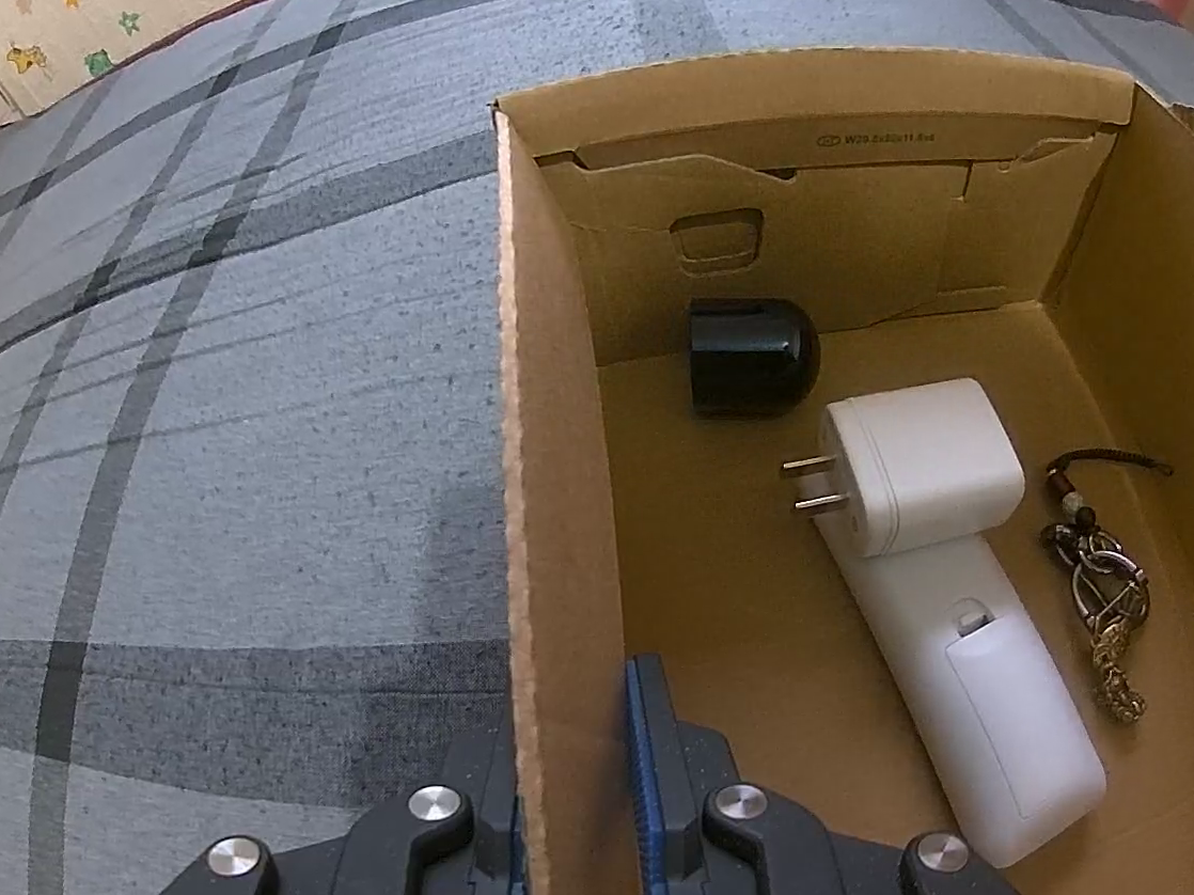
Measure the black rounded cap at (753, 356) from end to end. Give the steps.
Actual span ~ 4.0 cm
Opposite edges: (753, 299), (753, 419)
Apparent span = 419 - 299 = 120 px
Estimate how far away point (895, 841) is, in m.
0.15
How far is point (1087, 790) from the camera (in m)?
0.13
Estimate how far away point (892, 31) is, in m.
0.34
